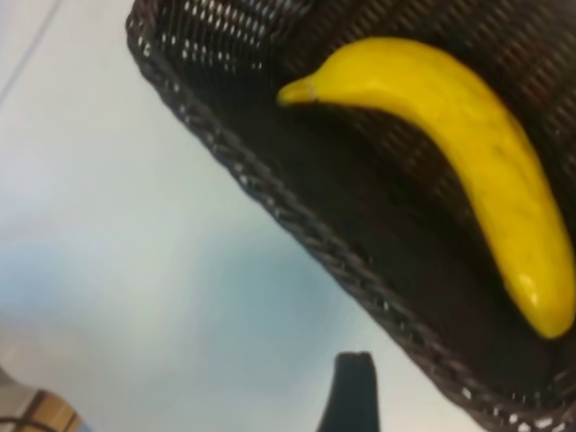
Along the viewing direction, how far away is the banana at 474,152?
(A) 0.25 m
(B) 0.11 m
(C) 0.05 m

(A) 0.25 m

depth from camera for the point at 557,372
(A) 0.15 m
(B) 0.32 m
(C) 0.47 m
(D) 0.22 m

(D) 0.22 m

how much further back is the point at 233,201 compared to the point at 171,66
(A) 0.03 m
(B) 0.06 m

(B) 0.06 m

Which is closer to where the photo was taken from, the point at 151,90 or the point at 533,33?
(A) the point at 533,33
(B) the point at 151,90

(A) the point at 533,33

Looking at this photo, what's the depth of the point at 58,21?
(A) 0.19 m
(B) 0.42 m

(B) 0.42 m

What's the distance from my viewpoint to the point at 304,401?
(A) 1.38 m
(B) 0.31 m
(C) 0.50 m
(D) 0.83 m

(B) 0.31 m

